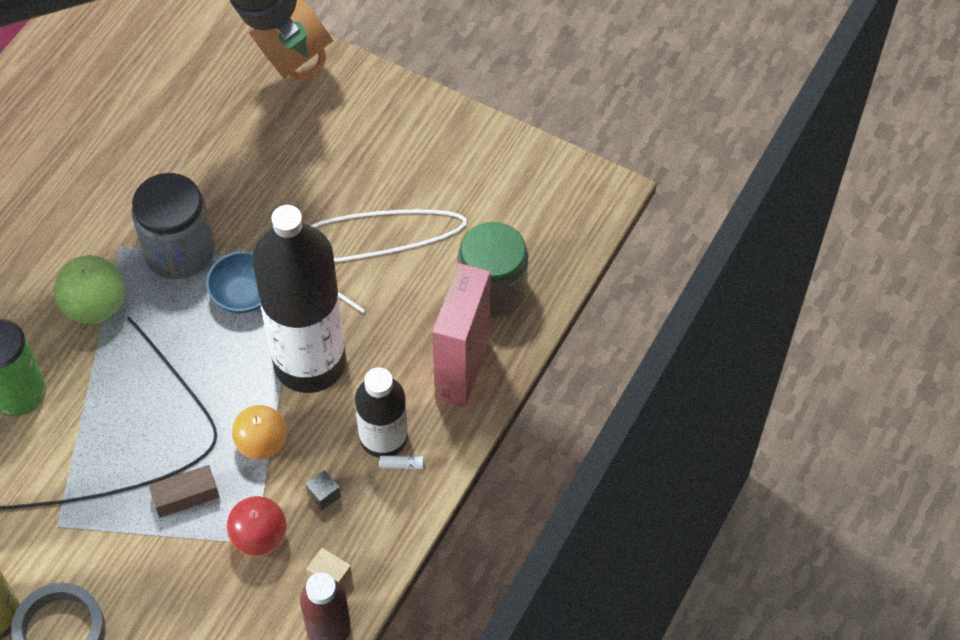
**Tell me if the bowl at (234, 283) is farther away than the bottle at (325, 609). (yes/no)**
yes

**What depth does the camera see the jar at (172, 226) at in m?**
2.11

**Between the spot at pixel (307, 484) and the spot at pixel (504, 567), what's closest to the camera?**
spot at pixel (307, 484)

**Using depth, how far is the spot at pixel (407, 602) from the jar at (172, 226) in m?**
0.84

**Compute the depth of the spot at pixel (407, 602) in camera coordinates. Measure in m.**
2.71

